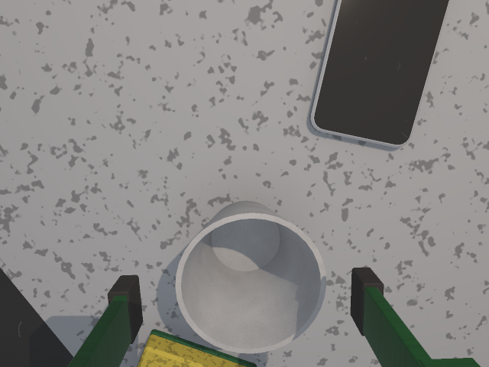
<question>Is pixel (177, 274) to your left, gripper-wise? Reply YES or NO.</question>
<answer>YES</answer>
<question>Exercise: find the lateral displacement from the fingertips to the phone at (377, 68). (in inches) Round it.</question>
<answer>4 to the right</answer>
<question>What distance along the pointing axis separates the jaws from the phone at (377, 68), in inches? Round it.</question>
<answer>4</answer>
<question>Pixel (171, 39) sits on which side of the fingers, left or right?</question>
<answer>left</answer>
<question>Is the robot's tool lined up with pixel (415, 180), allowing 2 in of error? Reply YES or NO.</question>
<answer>NO</answer>
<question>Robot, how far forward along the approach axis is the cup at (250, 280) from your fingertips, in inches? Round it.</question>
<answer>3</answer>
